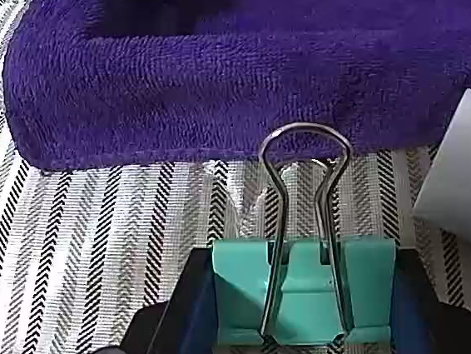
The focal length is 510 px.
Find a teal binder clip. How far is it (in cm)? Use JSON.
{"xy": [321, 290], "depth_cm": 11.1}
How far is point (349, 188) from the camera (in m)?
0.140
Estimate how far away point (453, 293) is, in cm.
12.2
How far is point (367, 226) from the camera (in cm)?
13.3
